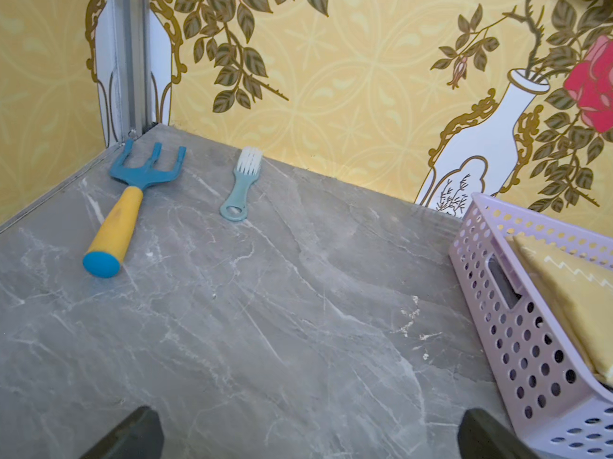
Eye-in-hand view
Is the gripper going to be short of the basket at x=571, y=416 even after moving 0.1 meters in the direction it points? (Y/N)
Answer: N
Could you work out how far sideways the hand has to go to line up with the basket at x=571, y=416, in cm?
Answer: right: 17.4 centimeters
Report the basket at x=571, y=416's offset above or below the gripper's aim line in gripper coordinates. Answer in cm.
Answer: down: 9.7 centimeters
